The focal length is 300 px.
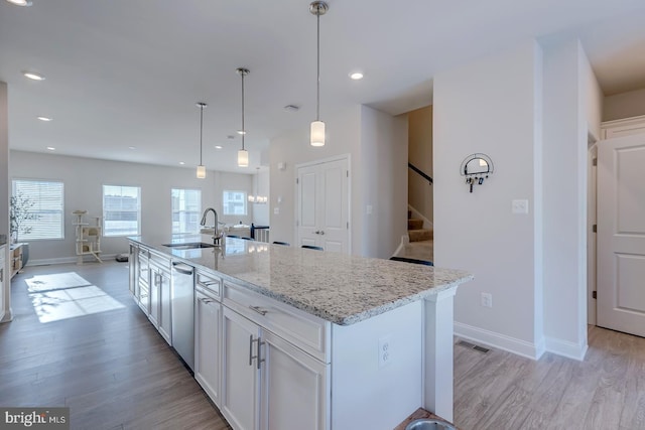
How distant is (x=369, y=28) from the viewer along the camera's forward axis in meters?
2.31

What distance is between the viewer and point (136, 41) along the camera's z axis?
2465 mm

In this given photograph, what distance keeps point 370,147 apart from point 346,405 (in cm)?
348

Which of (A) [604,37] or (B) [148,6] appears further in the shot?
(A) [604,37]

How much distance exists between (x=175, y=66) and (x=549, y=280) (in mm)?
3965

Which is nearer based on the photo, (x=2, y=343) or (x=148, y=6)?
(x=148, y=6)

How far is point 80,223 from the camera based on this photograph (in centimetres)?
719

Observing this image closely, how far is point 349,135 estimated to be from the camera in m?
4.12

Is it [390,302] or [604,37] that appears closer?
[390,302]

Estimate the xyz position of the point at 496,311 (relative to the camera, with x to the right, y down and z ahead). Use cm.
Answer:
(157, 87, 269)

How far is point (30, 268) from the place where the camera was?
256 inches

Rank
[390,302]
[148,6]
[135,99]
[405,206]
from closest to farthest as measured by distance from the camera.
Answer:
1. [390,302]
2. [148,6]
3. [135,99]
4. [405,206]

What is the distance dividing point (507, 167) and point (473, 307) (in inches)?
52.3

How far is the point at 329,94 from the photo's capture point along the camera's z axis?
142 inches

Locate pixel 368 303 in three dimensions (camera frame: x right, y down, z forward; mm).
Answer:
(159, 307, 1032)

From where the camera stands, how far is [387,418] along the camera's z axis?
118 cm

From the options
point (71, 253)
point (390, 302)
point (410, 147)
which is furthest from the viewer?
point (71, 253)

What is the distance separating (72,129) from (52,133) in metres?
0.61

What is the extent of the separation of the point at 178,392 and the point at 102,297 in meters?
3.14

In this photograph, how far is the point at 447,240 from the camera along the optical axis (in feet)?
9.87

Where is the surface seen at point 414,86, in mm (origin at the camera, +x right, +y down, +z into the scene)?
(1040, -1455, 3365)

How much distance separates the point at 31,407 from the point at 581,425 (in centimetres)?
331

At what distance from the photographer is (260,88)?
3.42 m
